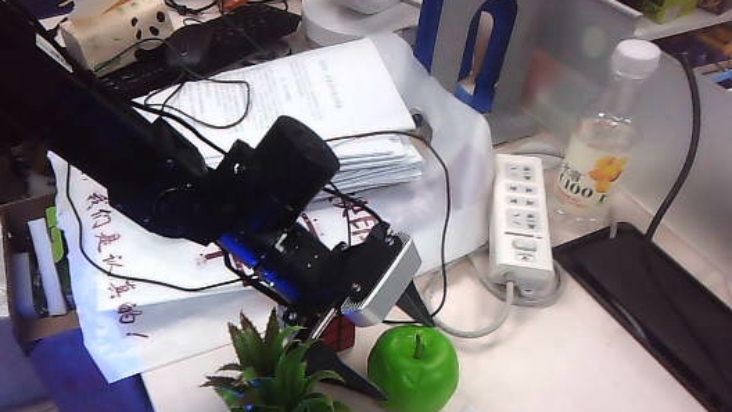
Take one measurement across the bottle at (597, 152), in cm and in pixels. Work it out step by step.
Real span ≈ 19.1 cm
Endpoints: (574, 220), (638, 40)
Span in pixels = √((638 - 574)² + (220 - 40)²) = 191 px
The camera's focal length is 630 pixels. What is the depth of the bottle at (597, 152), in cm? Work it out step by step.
Distance from the camera = focal length × real span / span in pixels = 630 × 19.1 / 191 = 63.0 cm
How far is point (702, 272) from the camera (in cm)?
68.2
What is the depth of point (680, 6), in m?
0.86
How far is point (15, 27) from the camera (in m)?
0.38
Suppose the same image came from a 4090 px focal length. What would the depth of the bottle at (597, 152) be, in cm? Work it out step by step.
Distance from the camera = focal length × real span / span in pixels = 4090 × 19.1 / 191 = 409.0 cm
